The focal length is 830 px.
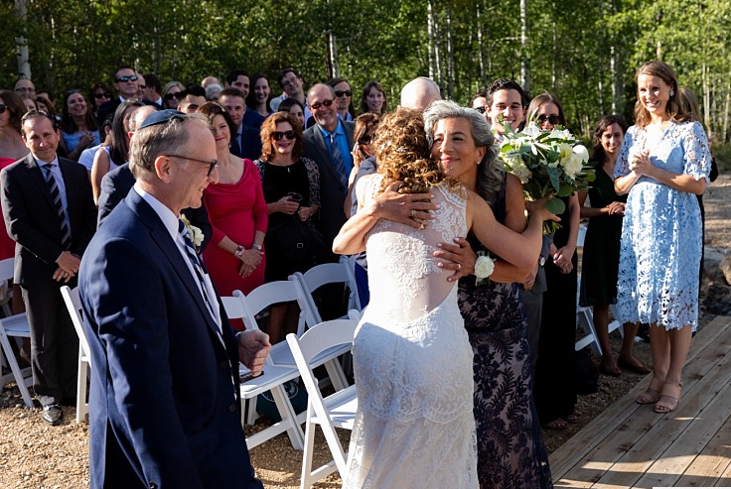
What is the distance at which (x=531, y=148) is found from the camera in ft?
11.2

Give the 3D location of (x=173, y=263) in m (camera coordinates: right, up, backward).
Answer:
(-0.54, -0.05, -2.37)

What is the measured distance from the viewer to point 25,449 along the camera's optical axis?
500cm

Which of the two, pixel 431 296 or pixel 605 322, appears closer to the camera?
pixel 431 296

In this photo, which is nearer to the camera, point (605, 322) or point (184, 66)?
point (605, 322)

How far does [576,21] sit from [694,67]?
434 cm

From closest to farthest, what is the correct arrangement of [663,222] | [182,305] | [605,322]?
1. [182,305]
2. [663,222]
3. [605,322]

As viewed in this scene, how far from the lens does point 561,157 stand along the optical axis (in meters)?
3.44

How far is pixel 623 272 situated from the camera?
17.6 feet

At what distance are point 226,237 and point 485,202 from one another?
2.71m

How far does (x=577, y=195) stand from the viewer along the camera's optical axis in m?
5.32

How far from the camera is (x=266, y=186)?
6061 mm

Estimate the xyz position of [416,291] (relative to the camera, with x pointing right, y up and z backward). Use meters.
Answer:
(0.19, -0.17, -3.05)

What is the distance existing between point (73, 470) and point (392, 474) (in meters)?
2.41

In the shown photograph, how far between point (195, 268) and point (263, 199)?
10.7 ft

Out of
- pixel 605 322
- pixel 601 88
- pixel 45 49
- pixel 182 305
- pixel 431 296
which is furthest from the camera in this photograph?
pixel 601 88

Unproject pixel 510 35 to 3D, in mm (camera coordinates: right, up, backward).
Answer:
(4209, 6104, -23809)

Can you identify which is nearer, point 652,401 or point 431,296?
point 431,296

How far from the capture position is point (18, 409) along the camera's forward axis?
18.5ft

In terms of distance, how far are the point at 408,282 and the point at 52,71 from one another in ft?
58.0

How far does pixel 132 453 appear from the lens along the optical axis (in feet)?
7.58

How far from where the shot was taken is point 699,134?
16.2 ft

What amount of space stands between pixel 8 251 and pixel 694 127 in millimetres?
4724
